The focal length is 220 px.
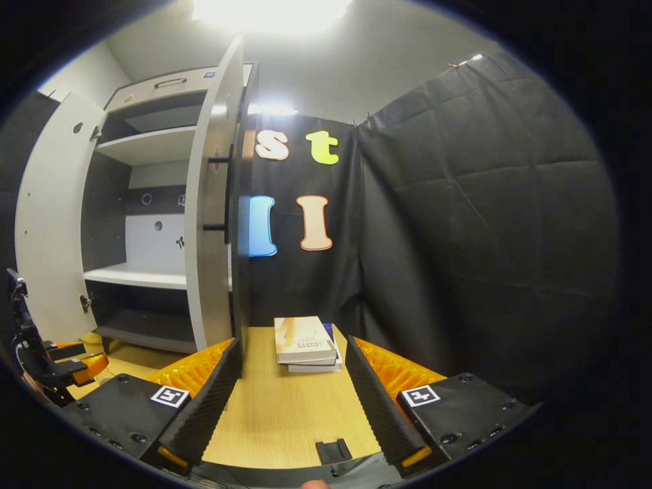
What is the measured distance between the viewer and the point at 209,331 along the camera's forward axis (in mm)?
248

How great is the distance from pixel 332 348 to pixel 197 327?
1.613ft

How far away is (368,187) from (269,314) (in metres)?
0.93

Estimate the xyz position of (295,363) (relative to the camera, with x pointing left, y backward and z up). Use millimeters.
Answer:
(81, -563, -415)

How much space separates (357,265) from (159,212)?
1006 millimetres

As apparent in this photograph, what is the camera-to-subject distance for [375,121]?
1.07 metres

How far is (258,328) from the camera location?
88.1 centimetres

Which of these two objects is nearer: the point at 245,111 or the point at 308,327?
the point at 245,111

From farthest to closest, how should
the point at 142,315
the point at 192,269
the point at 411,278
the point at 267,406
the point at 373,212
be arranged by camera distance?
the point at 373,212 > the point at 411,278 > the point at 142,315 > the point at 267,406 > the point at 192,269

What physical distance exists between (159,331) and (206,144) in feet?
2.06

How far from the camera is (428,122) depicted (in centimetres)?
72.5

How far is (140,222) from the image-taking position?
1.929 feet

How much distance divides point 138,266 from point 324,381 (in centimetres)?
76.6

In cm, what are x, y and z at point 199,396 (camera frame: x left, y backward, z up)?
(5.2, -5.9, -7.7)

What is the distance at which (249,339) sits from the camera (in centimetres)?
74.4

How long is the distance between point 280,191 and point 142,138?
0.71m

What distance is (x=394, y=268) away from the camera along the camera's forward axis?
96.3 centimetres

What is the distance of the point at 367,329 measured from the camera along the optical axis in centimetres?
107.6

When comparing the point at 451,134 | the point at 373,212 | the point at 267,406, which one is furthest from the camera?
the point at 373,212

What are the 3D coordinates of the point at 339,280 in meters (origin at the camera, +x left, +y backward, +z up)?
(-0.075, -1.150, -0.218)

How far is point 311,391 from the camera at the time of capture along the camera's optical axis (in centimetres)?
48.7

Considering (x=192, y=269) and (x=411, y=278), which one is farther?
(x=411, y=278)

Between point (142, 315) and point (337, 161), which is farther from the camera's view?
point (337, 161)
